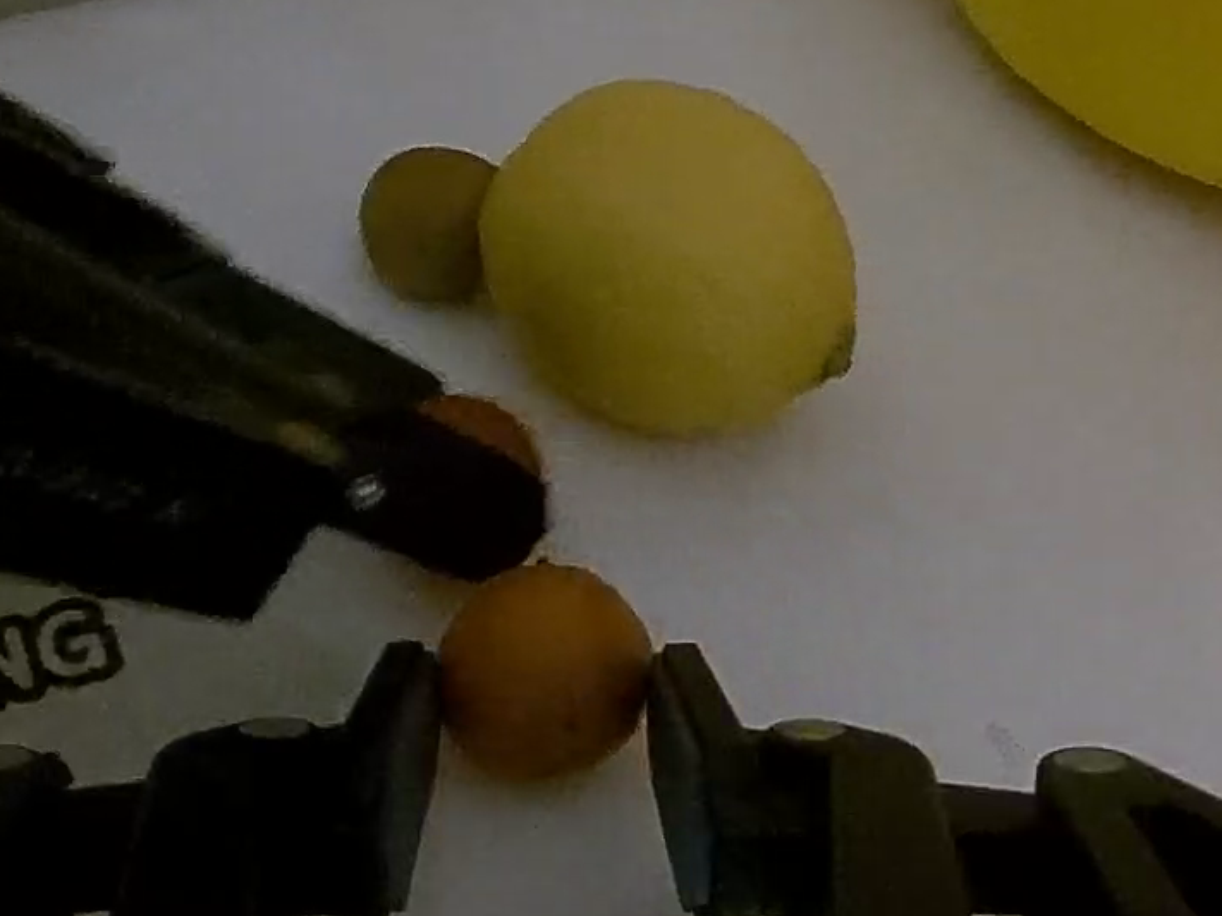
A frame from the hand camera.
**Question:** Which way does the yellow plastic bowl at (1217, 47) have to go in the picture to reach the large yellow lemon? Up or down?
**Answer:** Down

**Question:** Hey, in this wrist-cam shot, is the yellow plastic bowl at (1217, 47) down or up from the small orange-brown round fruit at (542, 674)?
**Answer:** Up

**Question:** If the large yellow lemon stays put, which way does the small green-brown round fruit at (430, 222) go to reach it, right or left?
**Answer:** Right

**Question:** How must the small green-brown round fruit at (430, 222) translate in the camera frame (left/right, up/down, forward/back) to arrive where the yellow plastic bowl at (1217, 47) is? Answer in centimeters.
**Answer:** Right by 15.9cm, then up by 4.2cm, then forward by 1.7cm

